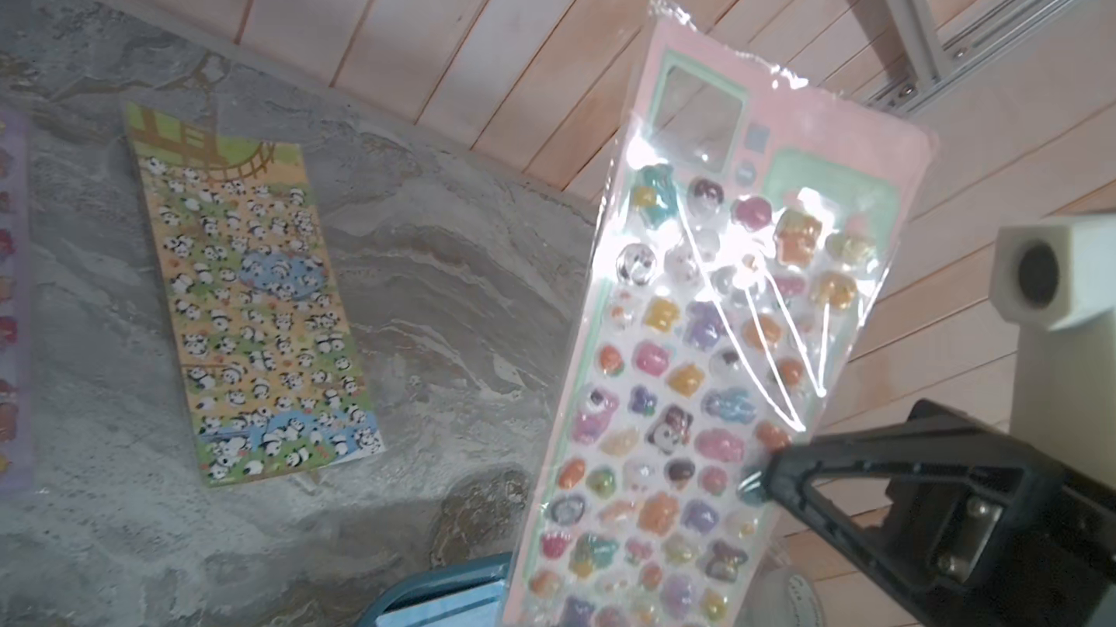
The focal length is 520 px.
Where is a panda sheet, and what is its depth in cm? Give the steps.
Location: (267, 354)
Endpoints: (222, 136), (294, 471)
Apparent span = √((294 − 222)² + (471 − 136)²) = 343 px
True span ≈ 21.5 cm
Distance from the camera = focal length × true span ÷ apparent span = 520 × 21.5 ÷ 343 = 32.6 cm
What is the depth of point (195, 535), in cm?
25.8
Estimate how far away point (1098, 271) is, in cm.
14.8
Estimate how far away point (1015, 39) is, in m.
0.595
